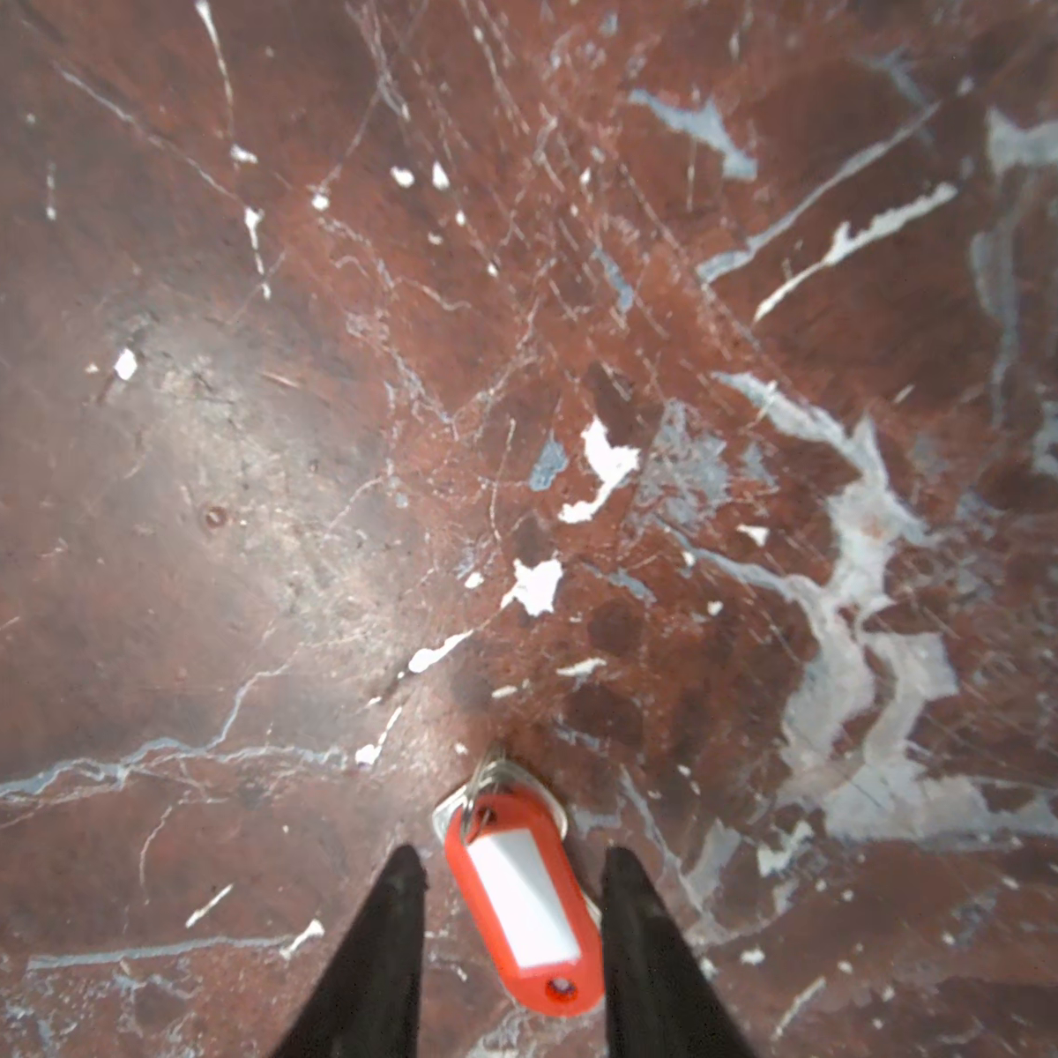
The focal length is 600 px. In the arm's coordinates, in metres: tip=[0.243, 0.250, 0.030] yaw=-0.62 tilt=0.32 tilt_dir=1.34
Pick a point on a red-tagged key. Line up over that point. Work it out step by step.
Red-tagged key: pixel (528, 903)
Where the gripper would land: (508, 810)
Offset right in the image: about 0.004 m
Offset up in the image: about -0.018 m
Image right, in the arm's axes = (cos(yaw), sin(yaw)) = (cos(-0.62), sin(-0.62)) = (0.814, -0.581)
Image up, in the arm's axes = (-sin(yaw), cos(yaw)) = (0.581, 0.814)
Move = offset right * image right + offset up * image up = 0.004 * (0.814, -0.581) + (-0.018) * (0.581, 0.814) = (-0.007, -0.017) m
Goal = tip + move = (0.243, 0.250) + (-0.007, -0.017) = (0.236, 0.233) m
Distance to move = sqrt((-0.007)^2 + (-0.017)^2) = 0.018 m
Lined up already (within 0.02 m)? 0.018 < 0.02, so yes
